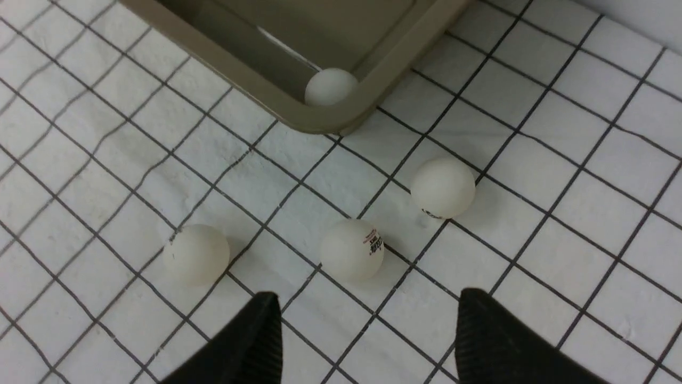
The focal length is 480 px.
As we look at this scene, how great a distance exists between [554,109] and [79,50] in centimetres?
28.3

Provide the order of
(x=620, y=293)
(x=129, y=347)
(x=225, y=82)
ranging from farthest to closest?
(x=225, y=82)
(x=129, y=347)
(x=620, y=293)

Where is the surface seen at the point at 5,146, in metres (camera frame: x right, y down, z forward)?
(-0.210, -0.033, 0.293)

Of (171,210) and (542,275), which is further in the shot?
(171,210)

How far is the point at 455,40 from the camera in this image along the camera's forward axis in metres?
0.27

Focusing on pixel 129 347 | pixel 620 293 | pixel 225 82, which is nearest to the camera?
pixel 620 293

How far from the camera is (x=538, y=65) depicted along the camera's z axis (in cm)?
26.6

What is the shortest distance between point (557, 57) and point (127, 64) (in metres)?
0.25

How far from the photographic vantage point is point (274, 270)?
260mm

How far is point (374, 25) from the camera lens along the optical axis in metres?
0.28

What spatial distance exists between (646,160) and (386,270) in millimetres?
146

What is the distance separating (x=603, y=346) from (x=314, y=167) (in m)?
0.17

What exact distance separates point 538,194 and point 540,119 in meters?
0.04

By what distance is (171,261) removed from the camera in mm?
256

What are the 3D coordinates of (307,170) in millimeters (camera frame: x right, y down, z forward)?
(-24, -17, 268)

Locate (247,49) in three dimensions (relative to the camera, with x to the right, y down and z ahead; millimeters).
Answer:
(-61, -89, 286)

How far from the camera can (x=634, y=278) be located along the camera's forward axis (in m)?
0.24

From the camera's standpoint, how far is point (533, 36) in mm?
269

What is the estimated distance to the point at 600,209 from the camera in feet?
0.82

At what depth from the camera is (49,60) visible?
0.30 metres

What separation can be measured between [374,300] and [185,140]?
0.14 m

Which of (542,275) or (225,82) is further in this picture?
(225,82)
